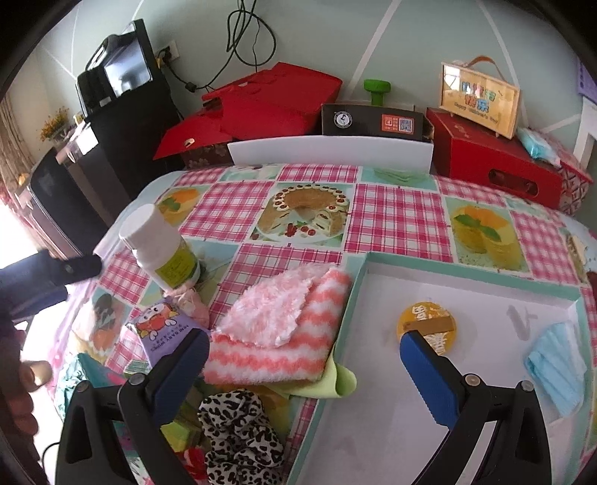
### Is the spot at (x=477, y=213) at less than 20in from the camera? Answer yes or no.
Yes.

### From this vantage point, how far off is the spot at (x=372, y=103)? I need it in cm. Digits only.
48.8

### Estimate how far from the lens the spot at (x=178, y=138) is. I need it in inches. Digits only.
19.8

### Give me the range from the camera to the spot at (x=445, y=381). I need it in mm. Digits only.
62

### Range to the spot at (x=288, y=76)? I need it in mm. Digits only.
428

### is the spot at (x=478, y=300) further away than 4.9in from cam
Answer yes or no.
Yes.

